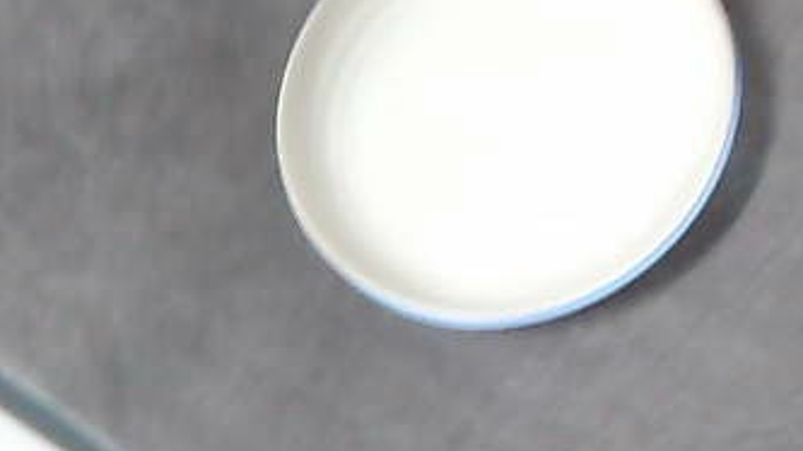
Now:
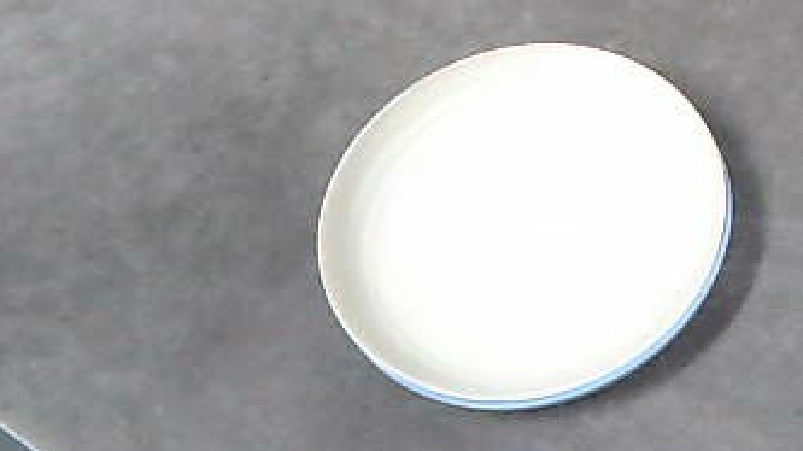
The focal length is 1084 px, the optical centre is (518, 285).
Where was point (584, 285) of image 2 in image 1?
[572, 181]
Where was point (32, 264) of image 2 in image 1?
out of view
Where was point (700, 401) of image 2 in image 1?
[699, 313]
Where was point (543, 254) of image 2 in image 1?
[527, 143]
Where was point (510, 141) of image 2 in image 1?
[487, 7]
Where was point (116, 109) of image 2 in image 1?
out of view
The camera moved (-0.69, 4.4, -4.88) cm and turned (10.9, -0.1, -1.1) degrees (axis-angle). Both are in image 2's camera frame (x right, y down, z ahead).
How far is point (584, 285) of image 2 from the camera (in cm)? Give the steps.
In image 1: (572, 181)
Lens distortion: small
Without the rotation = (572, 181) rotated by (-10.9, 0.1, 1.1) degrees = (574, 389)
Disparity in y = 389 - 285 = 104 px
Pixels from centre = 389 - 285 = 104 px
Depth = (focal length * move down - pixels from centre * move ahead) / disparity = (1084 * 4.4 - 104 * (-4.88)) / 104 = (4769.6 - (-507.52)) / 104 = 5277.12 / 104 = 50.7 cm
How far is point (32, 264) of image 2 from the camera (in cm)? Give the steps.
In image 1: out of view, so can't triangulate
Depth ~ 63.1 cm
